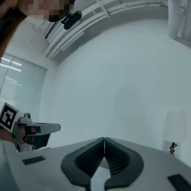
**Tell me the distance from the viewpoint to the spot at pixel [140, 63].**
approximately 21.8 in

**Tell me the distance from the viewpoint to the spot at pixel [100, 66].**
approximately 34.3 in

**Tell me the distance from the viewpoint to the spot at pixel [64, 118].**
approximately 43.5 in

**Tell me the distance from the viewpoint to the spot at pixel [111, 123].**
approximately 23.5 in

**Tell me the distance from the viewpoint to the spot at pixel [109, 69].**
approximately 30.0 in

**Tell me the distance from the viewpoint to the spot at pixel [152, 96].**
approximately 17.1 in

